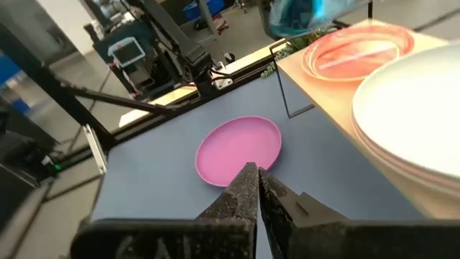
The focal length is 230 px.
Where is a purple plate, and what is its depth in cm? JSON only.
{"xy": [243, 141], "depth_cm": 53.3}
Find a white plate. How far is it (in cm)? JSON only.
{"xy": [406, 99], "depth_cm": 26.2}
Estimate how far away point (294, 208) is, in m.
0.064
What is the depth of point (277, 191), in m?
0.076
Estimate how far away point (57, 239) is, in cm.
182.0
